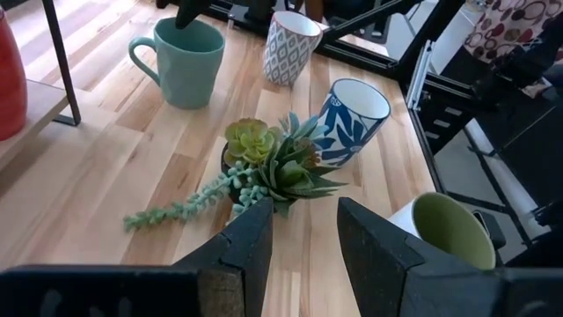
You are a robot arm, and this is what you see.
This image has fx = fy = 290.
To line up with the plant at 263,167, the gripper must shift left.
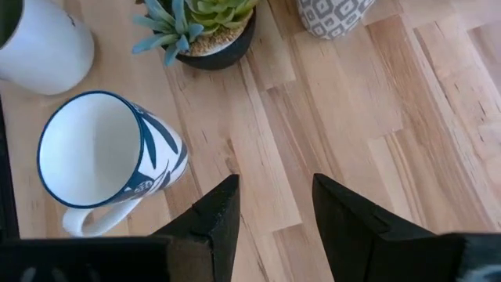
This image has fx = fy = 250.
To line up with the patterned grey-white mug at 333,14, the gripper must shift right.
